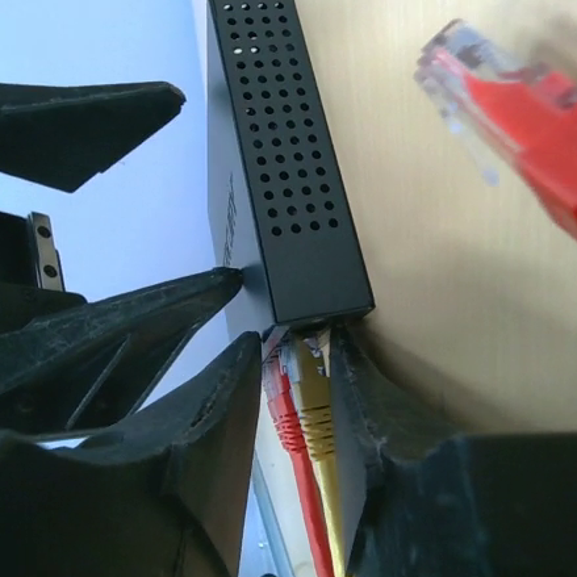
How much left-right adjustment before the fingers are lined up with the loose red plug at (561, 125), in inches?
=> 1.0 right
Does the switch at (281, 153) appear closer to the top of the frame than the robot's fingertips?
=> yes
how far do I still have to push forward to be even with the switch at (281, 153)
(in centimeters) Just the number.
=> 3.2
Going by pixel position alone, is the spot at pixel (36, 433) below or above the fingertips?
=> below
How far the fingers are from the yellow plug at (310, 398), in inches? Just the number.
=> 0.7
